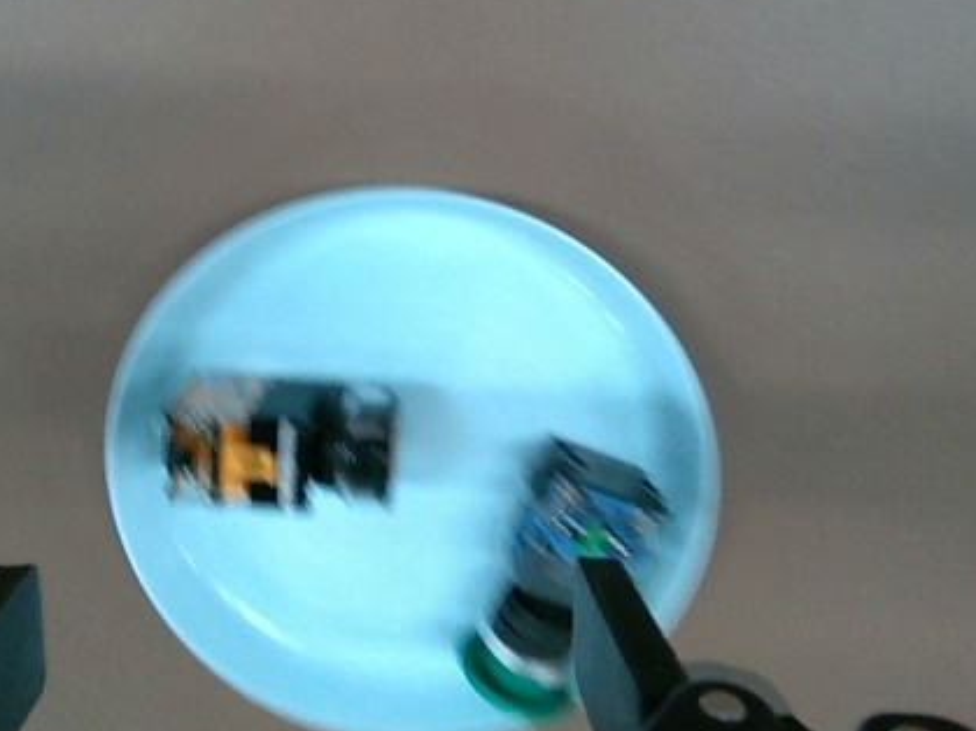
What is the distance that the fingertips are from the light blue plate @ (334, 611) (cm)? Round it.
15

